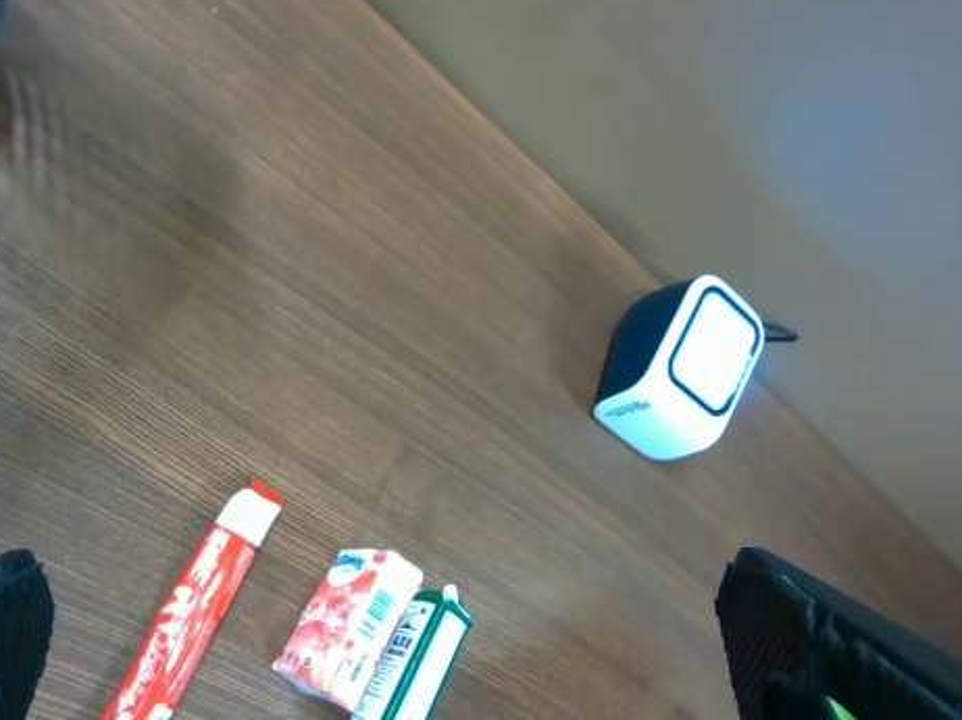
Q1. Approaching the white barcode scanner to sweep it over to the long red packet near column 200, row 598: come at it from the right or left, in camera terms?
A1. right

Q2. If the hand sits mid-frame, which side of it, left or right, has less room to spare because of the white barcode scanner?
A2. right

Q3. Suppose a leash fixed at the camera lets a toy go as far as the white barcode scanner at most. Could the toy get to the long red packet near column 200, row 598?
A3. yes

